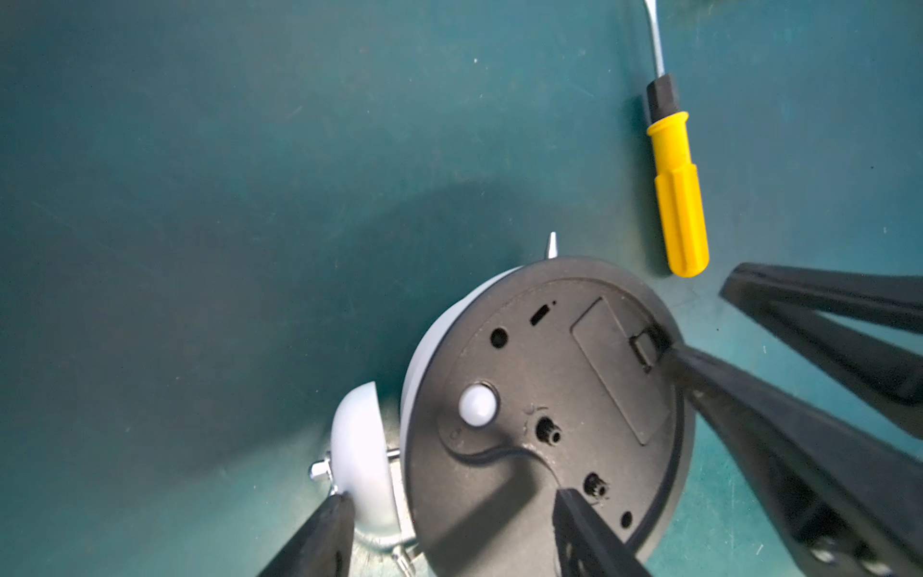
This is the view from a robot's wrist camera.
(1) If a robot that mixes up left and right were told to grab the one on the left in this view, which of the alarm at (524, 358) or the white bell at (356, 449) would it grab?
Solution: the alarm
(2) Is it wrong to say that the alarm at (524, 358) sits right of the white bell at (356, 449) from the camera's point of view?
Solution: no
